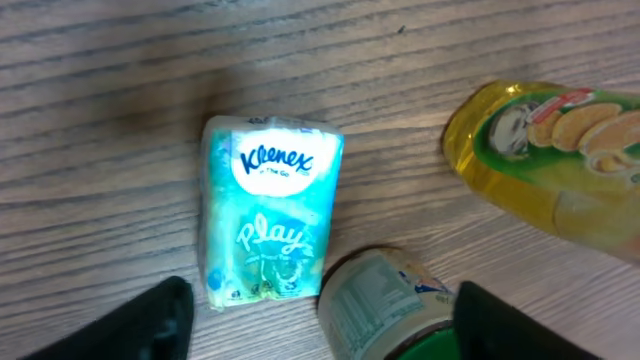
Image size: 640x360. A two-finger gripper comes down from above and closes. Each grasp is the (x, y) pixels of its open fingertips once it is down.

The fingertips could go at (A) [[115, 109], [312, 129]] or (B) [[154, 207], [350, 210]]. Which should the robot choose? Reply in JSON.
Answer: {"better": "B", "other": "finger_hits_object"}

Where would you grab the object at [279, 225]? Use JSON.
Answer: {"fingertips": [[173, 202], [340, 198]]}

